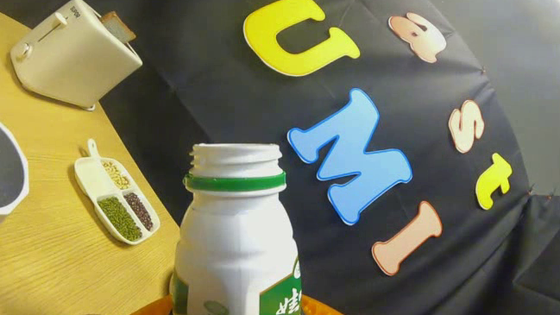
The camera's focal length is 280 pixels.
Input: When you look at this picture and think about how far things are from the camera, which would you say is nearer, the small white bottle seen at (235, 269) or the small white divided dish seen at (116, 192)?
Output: It's the small white bottle.
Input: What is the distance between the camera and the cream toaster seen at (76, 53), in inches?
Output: Around 16.5 inches.
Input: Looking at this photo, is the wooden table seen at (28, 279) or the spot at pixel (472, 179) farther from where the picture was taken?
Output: The spot at pixel (472, 179) is the farther one.
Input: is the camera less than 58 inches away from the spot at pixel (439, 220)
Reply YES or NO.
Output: YES
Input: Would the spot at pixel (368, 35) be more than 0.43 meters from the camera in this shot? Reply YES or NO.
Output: YES
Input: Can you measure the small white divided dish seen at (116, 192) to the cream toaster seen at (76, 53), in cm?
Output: Just about 33.7 centimeters.
